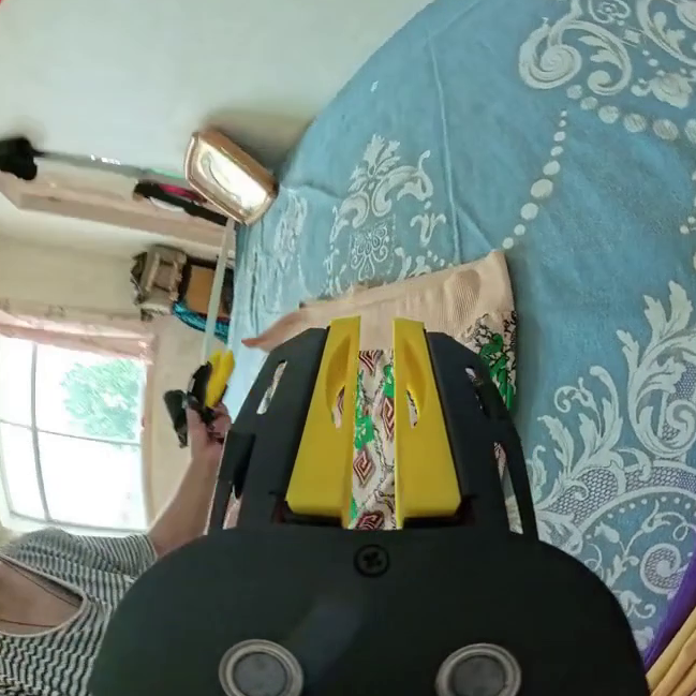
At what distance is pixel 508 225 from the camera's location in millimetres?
280

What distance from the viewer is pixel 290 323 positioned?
2.550 ft

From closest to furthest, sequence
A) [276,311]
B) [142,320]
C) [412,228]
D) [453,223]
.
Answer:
[453,223] < [412,228] < [276,311] < [142,320]

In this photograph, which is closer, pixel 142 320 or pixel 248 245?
pixel 248 245

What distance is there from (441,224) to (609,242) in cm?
22.6

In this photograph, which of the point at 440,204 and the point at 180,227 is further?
the point at 180,227

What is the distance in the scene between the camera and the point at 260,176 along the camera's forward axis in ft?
3.914

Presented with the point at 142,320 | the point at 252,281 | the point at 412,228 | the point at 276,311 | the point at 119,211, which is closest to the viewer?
the point at 412,228

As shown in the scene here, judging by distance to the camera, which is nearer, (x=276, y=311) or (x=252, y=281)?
(x=276, y=311)

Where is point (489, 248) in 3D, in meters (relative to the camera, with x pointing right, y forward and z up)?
(0.158, 0.302, 0.111)

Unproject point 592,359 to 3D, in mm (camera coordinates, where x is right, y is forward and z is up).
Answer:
(202, 198, -13)

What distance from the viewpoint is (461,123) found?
33.9 centimetres

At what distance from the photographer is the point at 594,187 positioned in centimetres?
19.1

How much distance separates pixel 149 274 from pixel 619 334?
373.0 cm

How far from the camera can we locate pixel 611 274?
0.183 m

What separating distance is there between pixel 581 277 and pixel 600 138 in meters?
0.147

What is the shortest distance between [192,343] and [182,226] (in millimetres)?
2049

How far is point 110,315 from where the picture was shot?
3493 mm

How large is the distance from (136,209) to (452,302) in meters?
3.243

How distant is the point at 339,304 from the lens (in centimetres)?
56.9

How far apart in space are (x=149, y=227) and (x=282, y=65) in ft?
8.595

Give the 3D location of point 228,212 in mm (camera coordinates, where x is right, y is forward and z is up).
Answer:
(-698, 1557, 761)

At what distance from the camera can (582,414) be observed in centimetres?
20.1
